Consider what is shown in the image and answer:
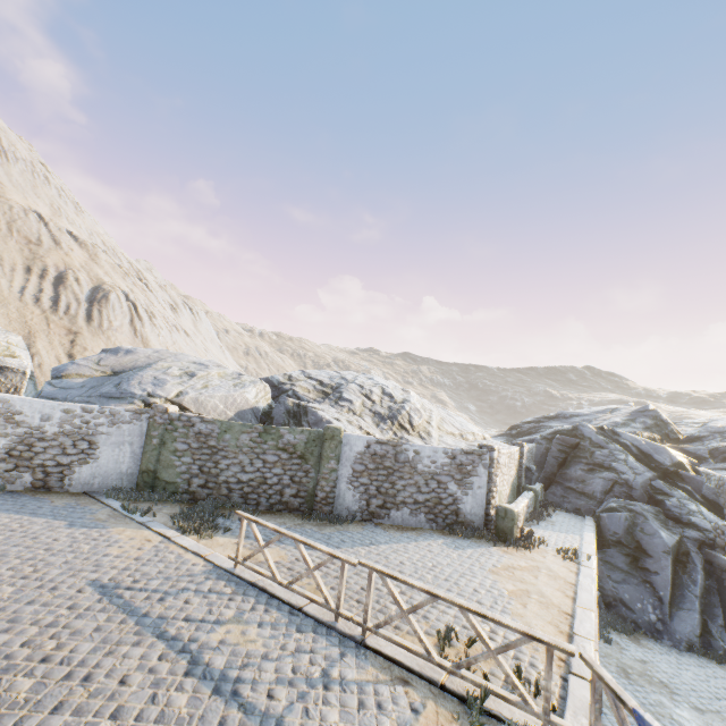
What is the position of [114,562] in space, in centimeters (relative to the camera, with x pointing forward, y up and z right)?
(805, -441, -552)

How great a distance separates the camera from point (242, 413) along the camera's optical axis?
16516 millimetres

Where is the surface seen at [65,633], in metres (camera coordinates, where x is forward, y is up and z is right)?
(5.69, -4.24, -4.67)

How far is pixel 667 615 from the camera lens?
46.2 feet

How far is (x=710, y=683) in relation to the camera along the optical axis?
11.6m

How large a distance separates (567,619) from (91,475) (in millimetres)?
14702

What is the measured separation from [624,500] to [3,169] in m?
78.0

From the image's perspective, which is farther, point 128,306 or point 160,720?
point 128,306

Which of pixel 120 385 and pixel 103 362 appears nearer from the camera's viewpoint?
pixel 120 385

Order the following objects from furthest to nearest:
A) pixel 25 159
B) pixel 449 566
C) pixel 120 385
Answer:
pixel 25 159 → pixel 120 385 → pixel 449 566

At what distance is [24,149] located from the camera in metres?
60.3

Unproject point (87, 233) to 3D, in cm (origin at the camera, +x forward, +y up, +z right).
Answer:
(5909, 2114, -4478)

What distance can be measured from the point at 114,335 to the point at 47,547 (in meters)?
33.5

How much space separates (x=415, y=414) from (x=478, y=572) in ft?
41.6

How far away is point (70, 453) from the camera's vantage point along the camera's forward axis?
1240 cm

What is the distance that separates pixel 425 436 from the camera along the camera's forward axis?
20.7 meters

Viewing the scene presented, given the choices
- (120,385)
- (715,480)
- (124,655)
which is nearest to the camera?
(124,655)

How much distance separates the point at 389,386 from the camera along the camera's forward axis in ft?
85.3

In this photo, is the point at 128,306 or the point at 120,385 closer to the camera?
the point at 120,385

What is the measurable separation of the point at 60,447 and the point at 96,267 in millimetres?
42132

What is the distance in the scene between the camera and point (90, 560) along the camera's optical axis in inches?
314

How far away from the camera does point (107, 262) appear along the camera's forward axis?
157 ft

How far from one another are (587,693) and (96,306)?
149ft
